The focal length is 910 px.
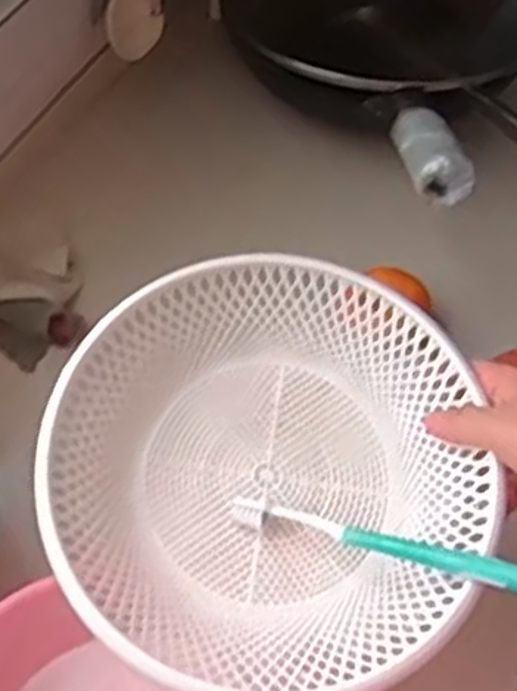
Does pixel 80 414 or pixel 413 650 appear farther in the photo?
pixel 80 414

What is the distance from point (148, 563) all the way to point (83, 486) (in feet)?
0.193

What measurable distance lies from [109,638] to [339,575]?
0.141 metres

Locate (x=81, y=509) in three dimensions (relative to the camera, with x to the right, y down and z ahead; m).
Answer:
(-0.104, 0.094, 0.546)

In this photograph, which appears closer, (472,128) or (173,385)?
(173,385)

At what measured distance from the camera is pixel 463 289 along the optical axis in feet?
2.714

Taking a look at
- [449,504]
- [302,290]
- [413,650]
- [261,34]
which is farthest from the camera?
[261,34]

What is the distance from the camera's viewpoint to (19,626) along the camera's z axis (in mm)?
571

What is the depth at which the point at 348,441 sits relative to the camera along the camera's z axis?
592 millimetres

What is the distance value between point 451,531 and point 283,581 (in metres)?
0.102

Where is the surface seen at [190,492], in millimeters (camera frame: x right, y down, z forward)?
(-42, 90, 580)

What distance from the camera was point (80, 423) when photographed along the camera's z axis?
569 millimetres

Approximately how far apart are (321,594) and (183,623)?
0.082m

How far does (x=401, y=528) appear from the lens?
0.557 meters

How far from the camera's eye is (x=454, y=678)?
2.121 ft

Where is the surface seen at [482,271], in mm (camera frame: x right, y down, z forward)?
(201, -67, 828)

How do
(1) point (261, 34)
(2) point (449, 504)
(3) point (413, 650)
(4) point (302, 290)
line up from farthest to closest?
(1) point (261, 34) → (4) point (302, 290) → (2) point (449, 504) → (3) point (413, 650)

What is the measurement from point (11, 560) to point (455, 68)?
0.624 meters

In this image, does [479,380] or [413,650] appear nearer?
[413,650]

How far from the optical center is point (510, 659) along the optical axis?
64.5 centimetres

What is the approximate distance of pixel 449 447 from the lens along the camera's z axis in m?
0.573

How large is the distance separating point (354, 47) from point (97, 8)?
0.271 meters

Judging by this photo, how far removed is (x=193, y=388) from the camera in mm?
613
